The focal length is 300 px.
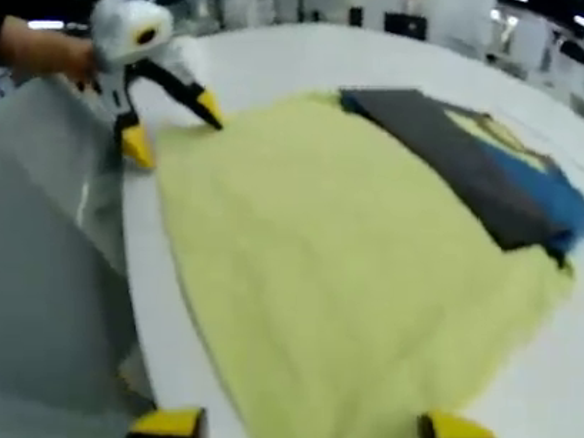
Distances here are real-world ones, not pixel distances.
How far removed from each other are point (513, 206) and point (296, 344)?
20.5 centimetres

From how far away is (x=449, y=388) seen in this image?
11.2 centimetres

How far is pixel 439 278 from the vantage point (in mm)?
158

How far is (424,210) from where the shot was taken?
0.20 m

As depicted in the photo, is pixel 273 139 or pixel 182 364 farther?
pixel 273 139

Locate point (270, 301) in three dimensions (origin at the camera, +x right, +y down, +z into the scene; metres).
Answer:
(-0.012, 0.046, 0.161)

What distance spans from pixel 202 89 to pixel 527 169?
37.7 cm

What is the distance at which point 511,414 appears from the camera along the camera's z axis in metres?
0.09

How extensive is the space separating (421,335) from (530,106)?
67.6 centimetres

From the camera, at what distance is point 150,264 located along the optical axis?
194 millimetres

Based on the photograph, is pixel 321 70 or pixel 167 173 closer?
pixel 167 173

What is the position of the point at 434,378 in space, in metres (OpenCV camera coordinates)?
(0.069, 0.074, 0.117)

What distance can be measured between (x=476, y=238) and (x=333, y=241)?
0.10 m

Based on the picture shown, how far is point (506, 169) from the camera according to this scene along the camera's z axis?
249mm

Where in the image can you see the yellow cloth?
(339,276)

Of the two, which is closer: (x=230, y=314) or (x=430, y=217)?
(x=230, y=314)

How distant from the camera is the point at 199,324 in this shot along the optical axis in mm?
158

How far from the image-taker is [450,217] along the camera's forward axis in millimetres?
193
